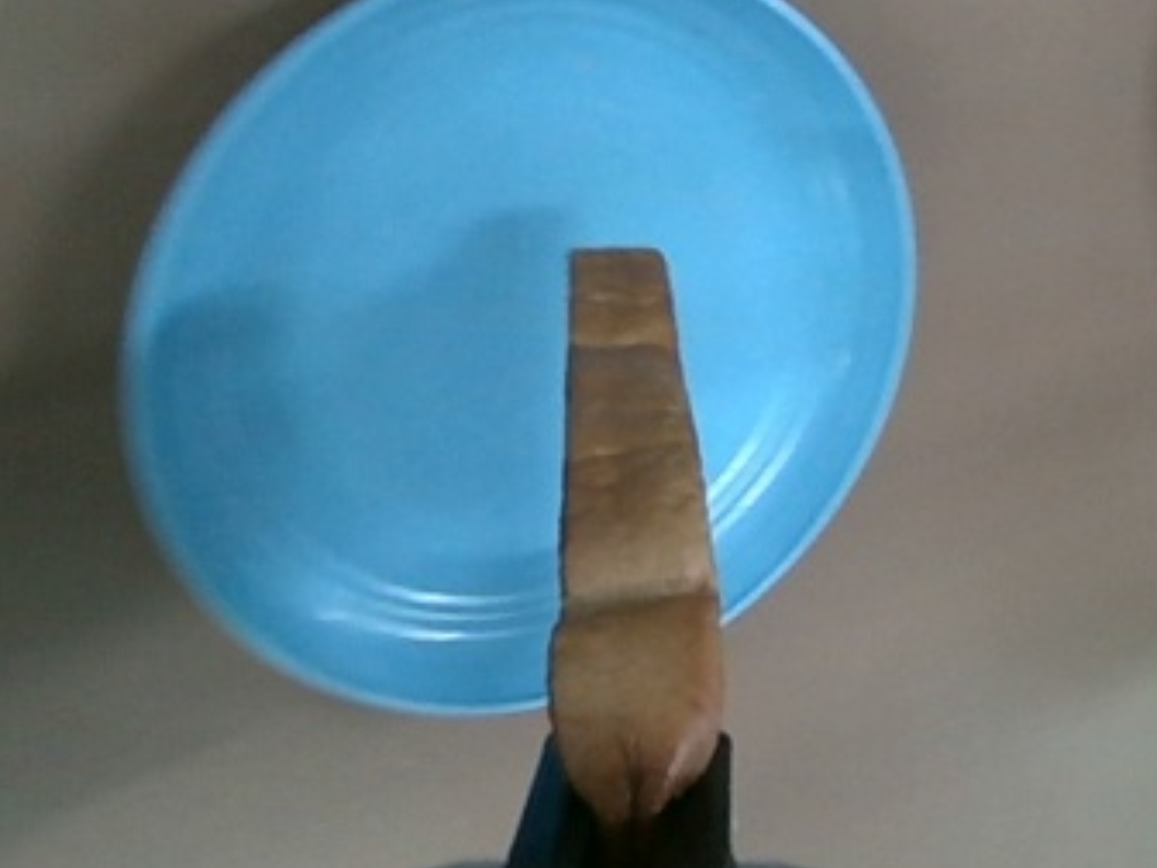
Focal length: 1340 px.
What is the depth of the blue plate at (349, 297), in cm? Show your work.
Actual span ≈ 20.0 cm
Edges: (137, 491), (893, 147)
Span in pixels = √((893 − 137)² + (491 − 147)²) = 831 px
Distance from the camera = focal length × actual span / span in pixels = 1340 × 20.0 / 831 = 32.3 cm
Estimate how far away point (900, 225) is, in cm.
36.5
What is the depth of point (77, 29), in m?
0.27
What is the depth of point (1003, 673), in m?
0.49
